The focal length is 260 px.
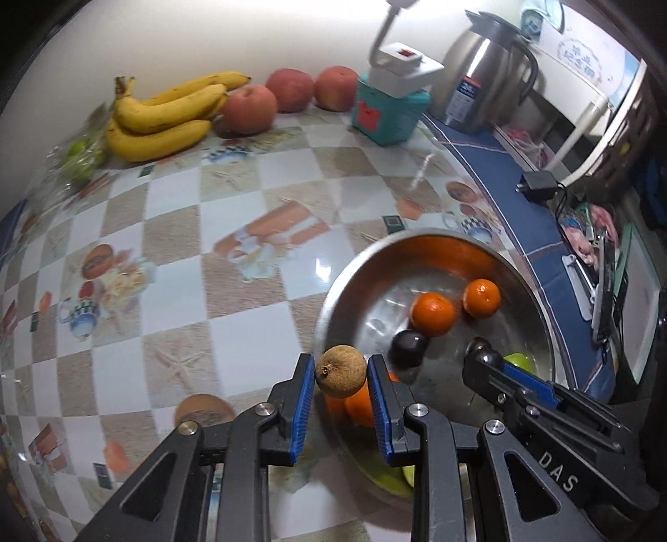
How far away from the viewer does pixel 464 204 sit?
28.4 centimetres

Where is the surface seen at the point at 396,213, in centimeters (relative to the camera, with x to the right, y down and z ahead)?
(6.1, -8.3, 25.3)

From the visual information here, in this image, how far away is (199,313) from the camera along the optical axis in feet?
0.607

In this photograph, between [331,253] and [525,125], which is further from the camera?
[525,125]

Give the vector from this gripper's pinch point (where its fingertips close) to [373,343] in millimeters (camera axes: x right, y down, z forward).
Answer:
(29, 5, 68)

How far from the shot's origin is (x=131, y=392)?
0.148m

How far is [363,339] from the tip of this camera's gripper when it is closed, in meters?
0.071

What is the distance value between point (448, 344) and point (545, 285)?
0.646 ft

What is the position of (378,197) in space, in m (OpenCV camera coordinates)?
(0.043, -0.102, 0.257)

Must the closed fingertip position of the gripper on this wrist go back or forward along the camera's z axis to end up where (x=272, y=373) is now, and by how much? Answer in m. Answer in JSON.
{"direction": "forward", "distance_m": 0.048}

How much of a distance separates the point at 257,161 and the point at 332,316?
0.207 metres

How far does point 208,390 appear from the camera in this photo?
16.4 centimetres

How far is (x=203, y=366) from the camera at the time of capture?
170 mm

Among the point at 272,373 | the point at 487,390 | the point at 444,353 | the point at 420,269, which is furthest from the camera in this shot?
the point at 420,269

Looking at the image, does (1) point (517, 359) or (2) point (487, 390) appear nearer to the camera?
(2) point (487, 390)

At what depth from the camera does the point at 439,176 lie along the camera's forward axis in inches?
11.68

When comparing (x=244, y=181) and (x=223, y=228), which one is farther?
(x=244, y=181)

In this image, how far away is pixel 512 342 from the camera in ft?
0.713

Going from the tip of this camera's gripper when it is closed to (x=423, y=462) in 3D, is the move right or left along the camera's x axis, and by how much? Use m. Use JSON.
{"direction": "right", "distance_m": 0.023}

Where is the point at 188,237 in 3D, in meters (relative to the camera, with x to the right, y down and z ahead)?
(-0.140, -0.052, 0.207)

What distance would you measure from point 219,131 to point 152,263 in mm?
216

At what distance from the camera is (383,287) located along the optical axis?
21.2cm

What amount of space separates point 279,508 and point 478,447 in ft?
0.525

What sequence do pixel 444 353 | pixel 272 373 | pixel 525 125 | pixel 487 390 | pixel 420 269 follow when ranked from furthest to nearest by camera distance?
pixel 525 125 → pixel 420 269 → pixel 444 353 → pixel 272 373 → pixel 487 390

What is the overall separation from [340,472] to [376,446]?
0.034 metres

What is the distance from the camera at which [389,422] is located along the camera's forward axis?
0.071 meters
